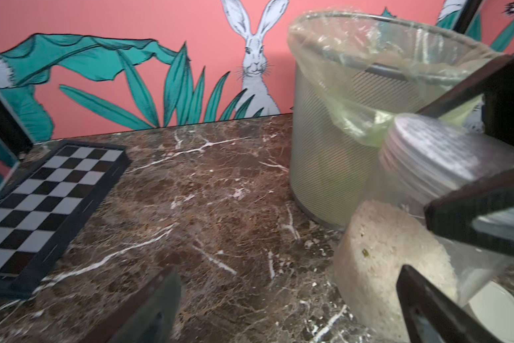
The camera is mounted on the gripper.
Q: Sorting items by how far they are from the camera, farthest first, does the tall jar @ (431, 157) come after the off-white moldy rice @ (385, 241)?
A: yes
Q: If the tall jar @ (431, 157) and the off-white moldy rice @ (385, 241) swapped places, would the tall jar @ (431, 157) end up farther from the camera than it is now?
A: yes
